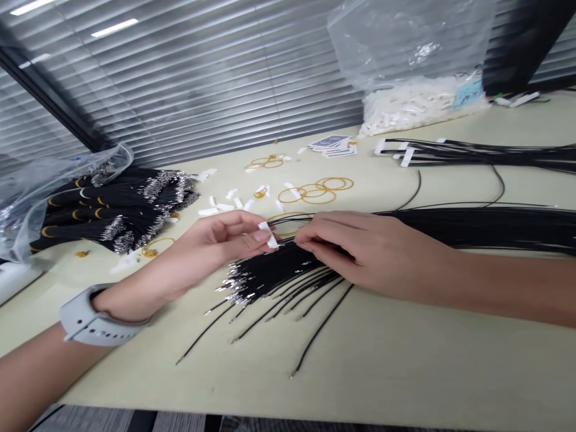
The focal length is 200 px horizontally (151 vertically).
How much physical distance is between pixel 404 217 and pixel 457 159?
170 millimetres

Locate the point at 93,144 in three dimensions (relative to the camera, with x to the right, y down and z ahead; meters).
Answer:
(-0.556, -0.272, 0.467)

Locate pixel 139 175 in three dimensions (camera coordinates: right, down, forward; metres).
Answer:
(-0.257, -0.093, 0.300)

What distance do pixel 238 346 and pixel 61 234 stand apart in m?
0.336

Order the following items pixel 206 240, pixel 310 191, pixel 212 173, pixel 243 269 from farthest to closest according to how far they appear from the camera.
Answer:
pixel 212 173 > pixel 310 191 > pixel 243 269 > pixel 206 240

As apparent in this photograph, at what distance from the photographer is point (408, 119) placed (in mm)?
411

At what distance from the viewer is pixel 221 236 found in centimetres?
18.8

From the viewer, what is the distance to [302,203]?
278 mm

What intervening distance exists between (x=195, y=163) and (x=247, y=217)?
40.8 centimetres

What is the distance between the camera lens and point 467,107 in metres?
0.407

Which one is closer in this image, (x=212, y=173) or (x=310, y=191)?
(x=310, y=191)

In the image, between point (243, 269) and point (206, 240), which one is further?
point (243, 269)

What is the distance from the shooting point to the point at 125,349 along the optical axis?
0.143m

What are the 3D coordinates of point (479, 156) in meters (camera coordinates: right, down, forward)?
(0.242, -0.103, 0.303)

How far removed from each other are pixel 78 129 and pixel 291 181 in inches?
24.49

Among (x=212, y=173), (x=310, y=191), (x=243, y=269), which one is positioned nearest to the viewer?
(x=243, y=269)

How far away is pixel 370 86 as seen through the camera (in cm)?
41.3

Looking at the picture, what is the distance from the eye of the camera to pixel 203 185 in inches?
15.02

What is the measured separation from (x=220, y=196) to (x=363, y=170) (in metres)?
0.239

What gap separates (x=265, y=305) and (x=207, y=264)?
0.234 ft

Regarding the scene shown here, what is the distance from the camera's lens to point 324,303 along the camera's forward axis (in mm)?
164

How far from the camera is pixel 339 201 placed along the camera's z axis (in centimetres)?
27.2
